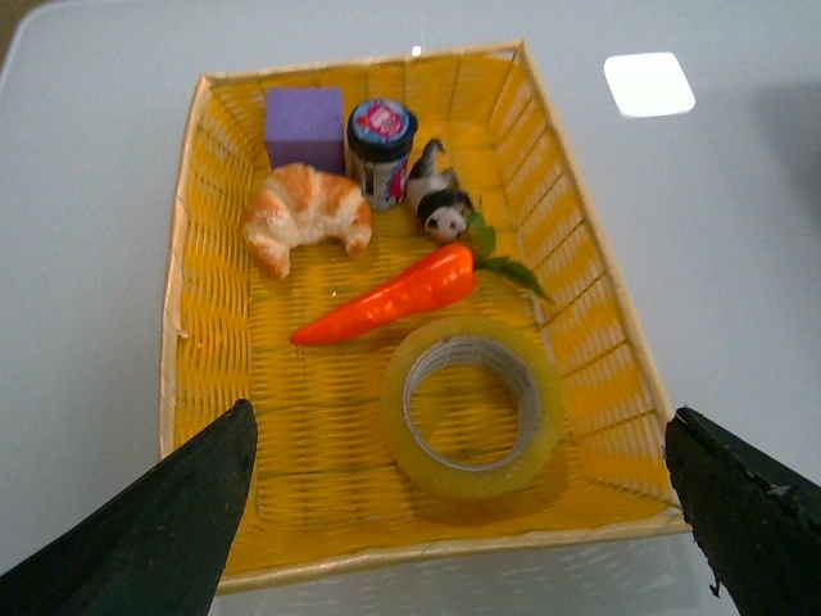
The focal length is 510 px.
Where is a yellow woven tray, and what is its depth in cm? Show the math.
Position in the image: (331, 507)
Edges: (163, 340), (620, 279)
Span in the image = √((620 − 163)² + (340 − 279)²) = 461 px
Actual span ≈ 28.6 cm
Depth = focal length × actual span / span in the image = 510 × 28.6 / 461 = 31.6 cm
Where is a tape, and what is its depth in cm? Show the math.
Position in the image: (457, 340)
Edges: (473, 317), (473, 499)
Span in the image = 499 − 317 = 182 px
Actual span ≈ 10.8 cm
Depth = focal length × actual span / span in the image = 510 × 10.8 / 182 = 30.3 cm
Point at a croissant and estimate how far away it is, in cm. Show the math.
Position in the image: (303, 204)
Edges: (244, 233), (363, 196)
Span in the image = √((363 − 244)² + (233 − 196)²) = 125 px
Actual span ≈ 9.1 cm
Depth = focal length × actual span / span in the image = 510 × 9.1 / 125 = 37.1 cm
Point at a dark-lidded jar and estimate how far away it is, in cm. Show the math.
Position in the image: (382, 127)
Edges: (368, 197), (387, 99)
Span in the image = √((387 − 368)² + (197 − 99)²) = 100 px
Actual span ≈ 7.3 cm
Depth = focal length × actual span / span in the image = 510 × 7.3 / 100 = 37.2 cm
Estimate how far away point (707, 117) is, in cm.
49.1
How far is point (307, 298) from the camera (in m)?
0.38
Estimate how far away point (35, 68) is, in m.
0.54
